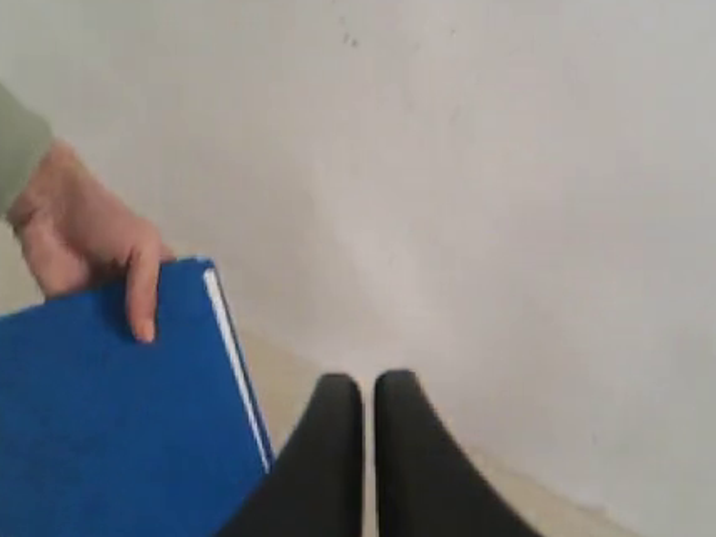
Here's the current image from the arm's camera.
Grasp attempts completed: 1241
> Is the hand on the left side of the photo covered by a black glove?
No, the hand is bare.
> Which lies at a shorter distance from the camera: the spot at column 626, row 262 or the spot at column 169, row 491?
spot at column 169, row 491
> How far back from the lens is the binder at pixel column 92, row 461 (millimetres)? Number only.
431
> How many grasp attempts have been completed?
1241 grasp attempts.
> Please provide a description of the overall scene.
A person's hand, extending from a pale green sleeve, grips the top edge of a flat blue object resembling a book or binder on the left. Two dark gripper fingers appear at the bottom of the view. The background is a plain, pale surface with a few small dark marks and a beige area below it.
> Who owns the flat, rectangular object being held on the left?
The photo cannot show that.
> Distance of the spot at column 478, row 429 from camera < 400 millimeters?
No.
